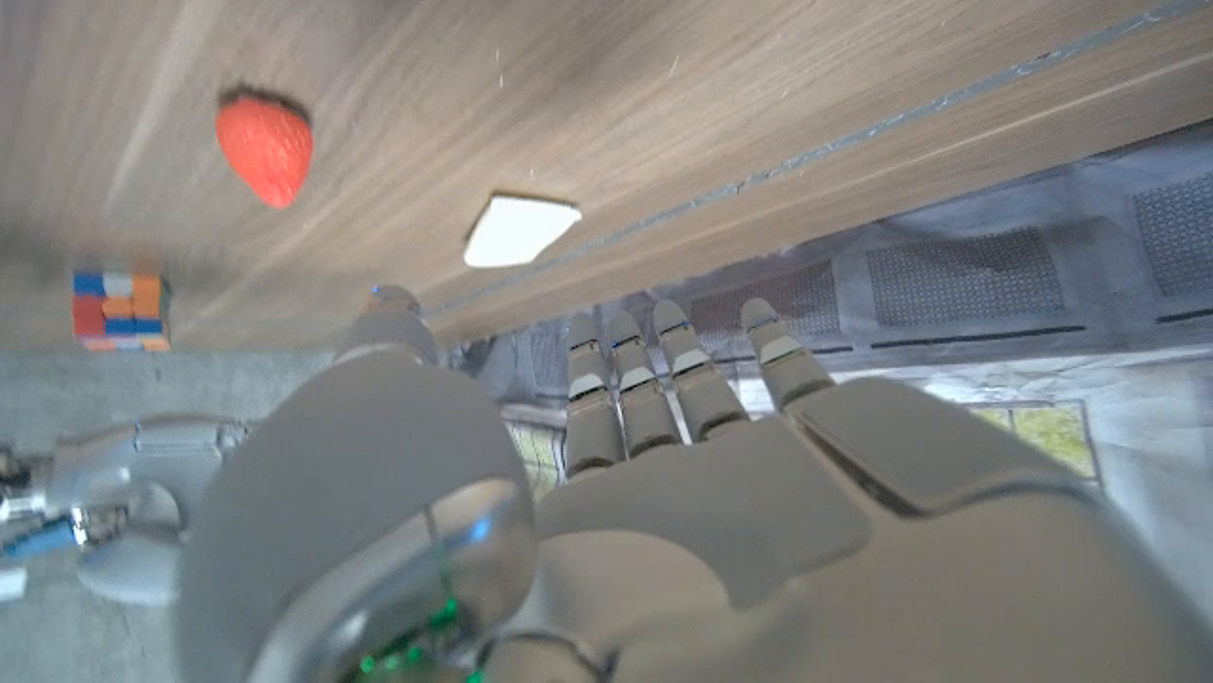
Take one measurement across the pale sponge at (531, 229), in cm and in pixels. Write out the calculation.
True size: about 9.1 cm
Opposite edges: (470, 229), (569, 229)
Apparent size = 569 - 470 = 99 px
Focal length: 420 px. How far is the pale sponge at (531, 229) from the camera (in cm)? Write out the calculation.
Depth = focal length * true size / apparent size = 420 * 9.1 / 99 = 38.6 cm
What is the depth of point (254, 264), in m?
0.415
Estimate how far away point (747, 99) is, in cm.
27.3
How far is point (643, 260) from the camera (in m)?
0.586
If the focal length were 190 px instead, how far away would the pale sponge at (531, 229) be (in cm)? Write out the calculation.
Depth = focal length * true size / apparent size = 190 * 9.1 / 99 = 17.5 cm
